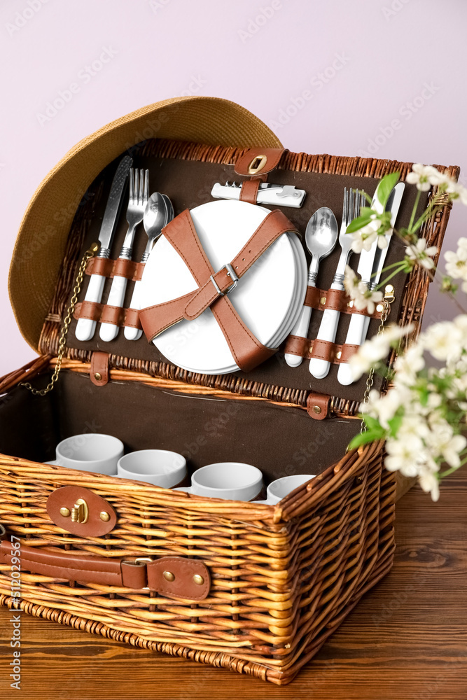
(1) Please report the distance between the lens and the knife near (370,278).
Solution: 99.0 centimeters
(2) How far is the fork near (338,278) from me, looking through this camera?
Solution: 101.5 centimeters
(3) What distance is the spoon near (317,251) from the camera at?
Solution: 103.0 centimeters
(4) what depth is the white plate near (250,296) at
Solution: 103.5 centimeters
